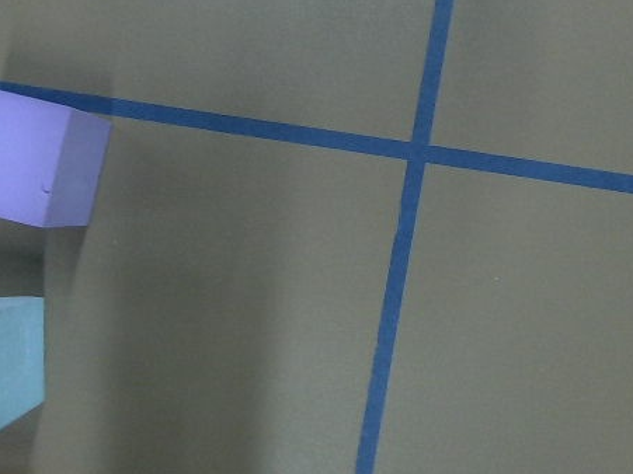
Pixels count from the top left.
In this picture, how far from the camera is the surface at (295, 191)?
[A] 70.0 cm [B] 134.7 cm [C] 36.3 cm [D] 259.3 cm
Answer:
[C]
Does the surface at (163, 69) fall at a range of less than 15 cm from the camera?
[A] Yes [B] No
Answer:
[B]
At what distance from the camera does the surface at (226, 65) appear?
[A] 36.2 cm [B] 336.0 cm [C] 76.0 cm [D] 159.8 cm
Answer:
[A]
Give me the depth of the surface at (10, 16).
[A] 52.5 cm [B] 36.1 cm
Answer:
[B]
